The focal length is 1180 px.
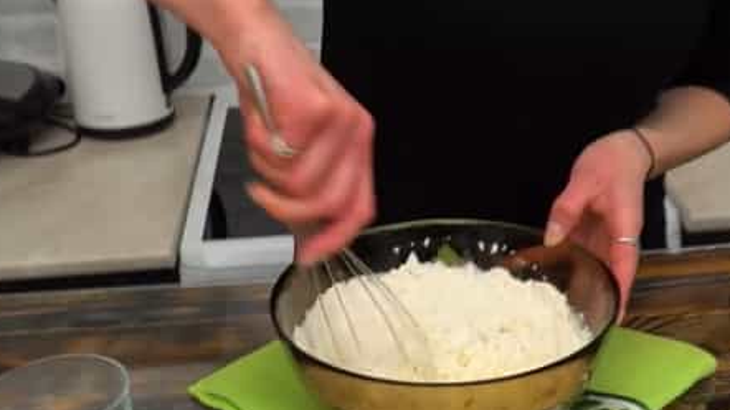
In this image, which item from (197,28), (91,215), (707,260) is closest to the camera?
(197,28)

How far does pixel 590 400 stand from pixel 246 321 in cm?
33

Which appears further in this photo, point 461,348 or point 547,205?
point 547,205

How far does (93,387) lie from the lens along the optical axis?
0.95 meters

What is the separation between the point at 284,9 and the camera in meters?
2.05

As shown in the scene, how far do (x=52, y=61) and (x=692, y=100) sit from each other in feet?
4.00

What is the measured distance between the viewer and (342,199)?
72cm

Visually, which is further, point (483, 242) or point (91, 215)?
point (91, 215)

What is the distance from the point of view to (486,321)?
3.03ft

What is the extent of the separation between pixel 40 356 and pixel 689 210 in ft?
2.94

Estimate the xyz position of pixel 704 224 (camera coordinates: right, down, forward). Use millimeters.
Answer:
(457, 26, 1568)

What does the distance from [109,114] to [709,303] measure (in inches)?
43.1

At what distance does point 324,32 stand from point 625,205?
45 cm

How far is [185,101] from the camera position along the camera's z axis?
205cm

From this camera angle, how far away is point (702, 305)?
1082 mm

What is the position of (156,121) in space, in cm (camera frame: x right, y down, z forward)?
(-34, -13, 191)

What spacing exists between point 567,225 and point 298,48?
1.13 feet

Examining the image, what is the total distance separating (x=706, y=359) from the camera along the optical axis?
0.97 meters

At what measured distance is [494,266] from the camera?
1034 mm

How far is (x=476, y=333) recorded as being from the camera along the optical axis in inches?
35.8

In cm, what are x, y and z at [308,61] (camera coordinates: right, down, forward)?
(-3, -9, 73)

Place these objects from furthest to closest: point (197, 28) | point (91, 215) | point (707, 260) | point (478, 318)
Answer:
point (91, 215)
point (707, 260)
point (478, 318)
point (197, 28)

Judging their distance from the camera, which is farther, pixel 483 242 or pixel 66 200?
pixel 66 200
